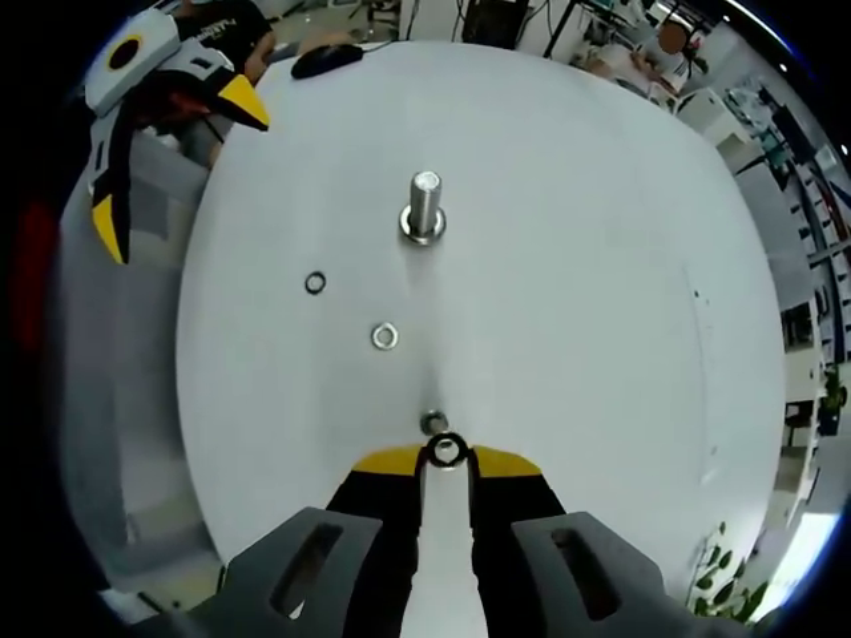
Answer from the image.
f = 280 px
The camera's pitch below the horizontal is 78 deg.
